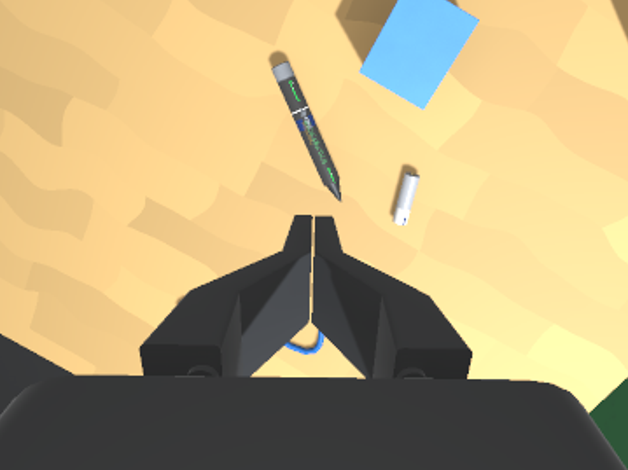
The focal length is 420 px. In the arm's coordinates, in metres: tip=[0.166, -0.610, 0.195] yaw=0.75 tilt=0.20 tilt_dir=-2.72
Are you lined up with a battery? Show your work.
Battery: pixel (406, 198)
Where the gripper would land: (371, 124)
Offset right in the image: about 0.040 m
Offset up in the image: about -0.064 m
Image right, in the arm's axes = (cos(yaw), sin(yaw)) = (cos(0.75), sin(0.75)) = (0.732, 0.682)
Image up, in the arm's axes = (-sin(yaw), cos(yaw)) = (-0.682, 0.732)
Move = offset right * image right + offset up * image up = 0.040 * (0.732, 0.682) + (-0.064) * (-0.682, 0.732) = (0.073, -0.020) m
Target = tip + move = (0.166, -0.610) + (0.073, -0.020) = (0.239, -0.630) m
Distance to move = sqrt(0.073^2 + (-0.020)^2) = 0.076 m
Lined up (within 0.02 m)? 0.076 >= 0.02, so no
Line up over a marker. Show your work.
Marker: pixel (307, 126)
Where the gripper would land: (371, 124)
Offset right in the image: about -0.058 m
Offset up in the image: about -0.003 m
Image right, in the arm's axes = (cos(yaw), sin(yaw)) = (cos(0.75), sin(0.75)) = (0.732, 0.682)
Image up, in the arm's axes = (-sin(yaw), cos(yaw)) = (-0.682, 0.732)
Move = offset right * image right + offset up * image up = -0.058 * (0.732, 0.682) + (-0.003) * (-0.682, 0.732) = (-0.040, -0.042) m
Target = tip + move = (0.166, -0.610) + (-0.040, -0.042) = (0.126, -0.652) m
Distance to move = sqrt((-0.040)^2 + (-0.042)^2) = 0.058 m
Lined up to begin with (within 0.02 m)? 0.058 >= 0.02, so no
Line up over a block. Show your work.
Block: pixel (418, 44)
Where the gripper would land: (371, 124)
Offset right in the image: about 0.034 m
Offset up in the image: about 0.070 m
Image right, in the arm's axes = (cos(yaw), sin(yaw)) = (cos(0.75), sin(0.75)) = (0.732, 0.682)
Image up, in the arm's axes = (-sin(yaw), cos(yaw)) = (-0.682, 0.732)
Move = offset right * image right + offset up * image up = 0.034 * (0.732, 0.682) + 0.070 * (-0.682, 0.732) = (-0.023, 0.074) m
Target = tip + move = (0.166, -0.610) + (-0.023, 0.074) = (0.143, -0.536) m
Distance to move = sqrt((-0.023)^2 + 0.074^2) = 0.077 m
Lined up to begin with (within 0.02 m)? 0.077 >= 0.02, so no
